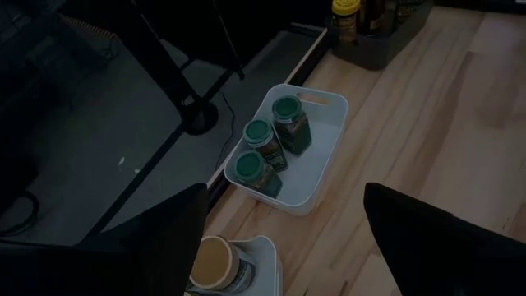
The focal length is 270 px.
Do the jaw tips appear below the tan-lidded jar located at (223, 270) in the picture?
No.

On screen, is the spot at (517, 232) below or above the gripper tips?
In the picture, the spot at (517, 232) is below the gripper tips.

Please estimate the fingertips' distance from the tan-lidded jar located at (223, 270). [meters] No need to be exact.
Measured from the fingertips, the tan-lidded jar located at (223, 270) is 0.23 m away.

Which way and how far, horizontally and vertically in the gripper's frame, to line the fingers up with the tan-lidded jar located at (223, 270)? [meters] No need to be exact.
To line the gripper up with the tan-lidded jar located at (223, 270) in its own frame, it should move 0.06 m to the left and 0.17 m down.

